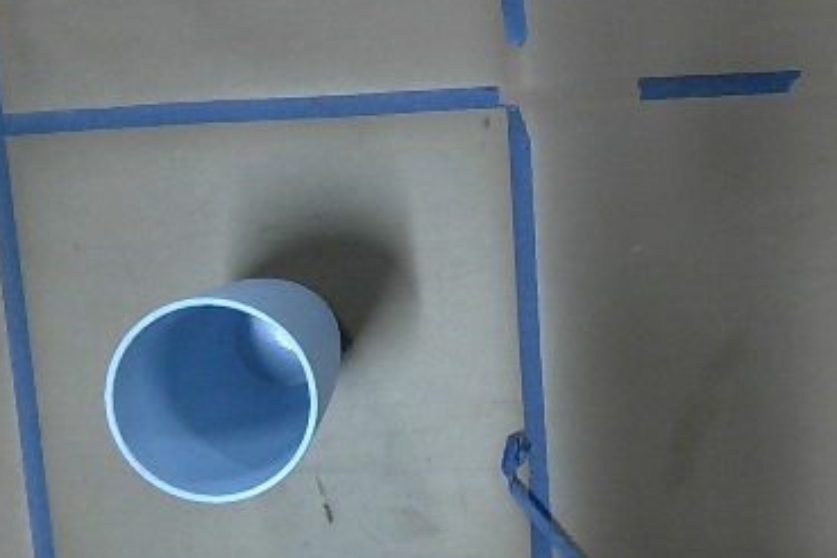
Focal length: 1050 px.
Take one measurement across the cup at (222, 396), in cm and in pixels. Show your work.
Real size ≈ 8.2 cm
Edge pixels: (222, 286), (222, 502)
Size in the image = 502 − 286 = 216 px
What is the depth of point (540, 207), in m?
0.488
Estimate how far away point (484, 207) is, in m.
0.488
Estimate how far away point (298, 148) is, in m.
0.484
